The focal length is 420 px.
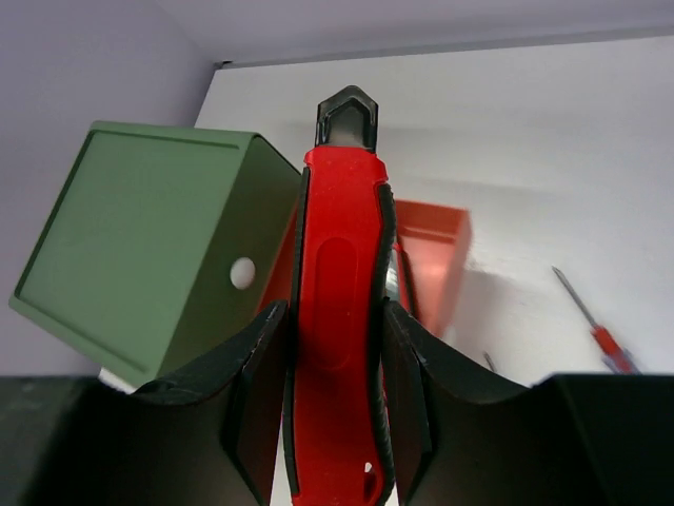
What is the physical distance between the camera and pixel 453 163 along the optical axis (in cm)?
45.2

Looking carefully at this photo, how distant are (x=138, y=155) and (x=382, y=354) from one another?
0.298 meters

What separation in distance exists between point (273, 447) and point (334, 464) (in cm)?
2.6

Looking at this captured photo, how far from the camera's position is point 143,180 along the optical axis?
1.074 feet

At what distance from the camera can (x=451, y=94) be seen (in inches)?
18.94

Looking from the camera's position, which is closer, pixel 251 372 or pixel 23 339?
pixel 251 372

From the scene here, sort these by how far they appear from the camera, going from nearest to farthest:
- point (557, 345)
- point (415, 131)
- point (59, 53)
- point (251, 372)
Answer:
point (251, 372), point (557, 345), point (415, 131), point (59, 53)

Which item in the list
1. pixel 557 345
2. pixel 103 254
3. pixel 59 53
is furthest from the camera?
pixel 59 53

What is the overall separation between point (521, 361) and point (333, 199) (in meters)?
0.310

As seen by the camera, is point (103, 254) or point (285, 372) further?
point (103, 254)

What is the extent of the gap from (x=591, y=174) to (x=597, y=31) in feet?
0.550

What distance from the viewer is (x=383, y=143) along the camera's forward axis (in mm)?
501

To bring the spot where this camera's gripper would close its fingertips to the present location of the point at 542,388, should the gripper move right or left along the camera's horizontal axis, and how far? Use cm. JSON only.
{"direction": "right", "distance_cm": 1.8}

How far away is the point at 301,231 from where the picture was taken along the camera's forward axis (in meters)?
0.130

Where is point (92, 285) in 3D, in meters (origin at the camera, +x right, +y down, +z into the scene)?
(-0.185, 0.026, 0.316)

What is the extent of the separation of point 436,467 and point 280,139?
0.558m

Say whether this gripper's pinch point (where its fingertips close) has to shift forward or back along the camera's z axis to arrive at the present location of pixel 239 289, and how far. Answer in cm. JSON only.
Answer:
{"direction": "forward", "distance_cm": 15.3}

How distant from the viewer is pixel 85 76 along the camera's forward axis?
55.7 centimetres

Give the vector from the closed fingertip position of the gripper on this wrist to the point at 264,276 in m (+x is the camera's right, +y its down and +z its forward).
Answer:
(-0.053, -0.001, 0.172)

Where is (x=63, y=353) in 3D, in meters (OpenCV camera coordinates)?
(-0.389, 0.147, 0.592)

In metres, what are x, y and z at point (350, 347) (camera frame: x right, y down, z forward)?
(0.005, 0.029, 0.125)

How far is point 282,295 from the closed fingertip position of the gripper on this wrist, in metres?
0.199

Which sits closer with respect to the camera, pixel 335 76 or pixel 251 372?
pixel 251 372

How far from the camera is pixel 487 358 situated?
37.0 centimetres

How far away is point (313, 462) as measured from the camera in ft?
0.409

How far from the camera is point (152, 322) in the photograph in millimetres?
277

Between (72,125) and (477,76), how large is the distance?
0.525 meters
